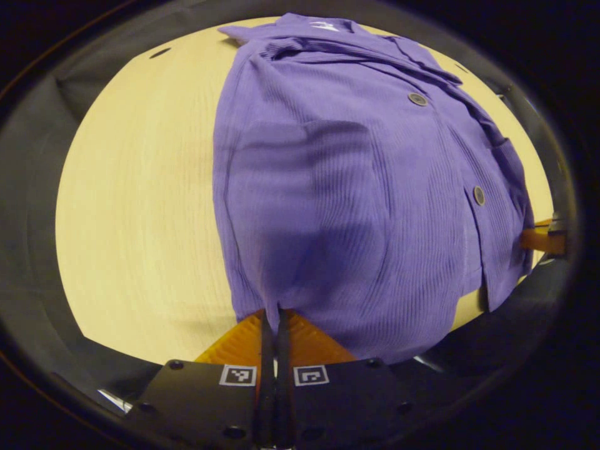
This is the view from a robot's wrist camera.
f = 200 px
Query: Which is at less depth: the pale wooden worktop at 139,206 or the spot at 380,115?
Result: The pale wooden worktop at 139,206 is closer to the camera.
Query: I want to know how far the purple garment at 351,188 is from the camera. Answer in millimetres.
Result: The purple garment at 351,188 sits about 143mm away.
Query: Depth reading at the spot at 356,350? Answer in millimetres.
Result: It's 145mm away.
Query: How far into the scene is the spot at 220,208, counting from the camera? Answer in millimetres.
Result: 145mm or so.
